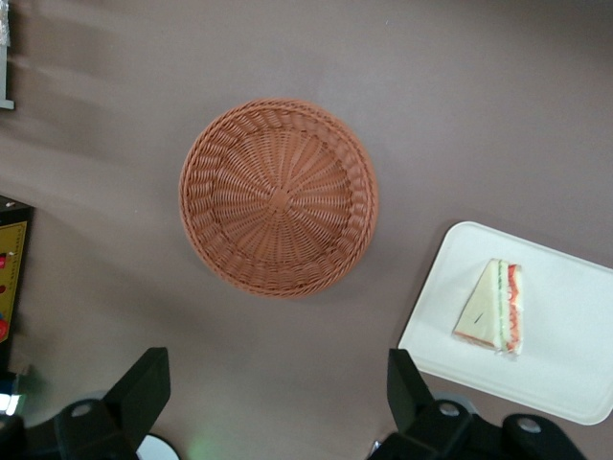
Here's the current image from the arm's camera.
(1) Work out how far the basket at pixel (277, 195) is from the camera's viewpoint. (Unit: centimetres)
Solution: 57.9 centimetres.
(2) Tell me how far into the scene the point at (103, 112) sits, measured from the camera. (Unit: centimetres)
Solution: 58.7 centimetres.
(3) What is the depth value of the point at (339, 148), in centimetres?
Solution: 54.3 centimetres.
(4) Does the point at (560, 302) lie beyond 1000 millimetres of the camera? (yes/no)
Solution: No.
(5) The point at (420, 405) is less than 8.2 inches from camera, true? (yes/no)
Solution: Yes.
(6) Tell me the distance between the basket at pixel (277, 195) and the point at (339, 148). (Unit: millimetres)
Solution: 121 millimetres.
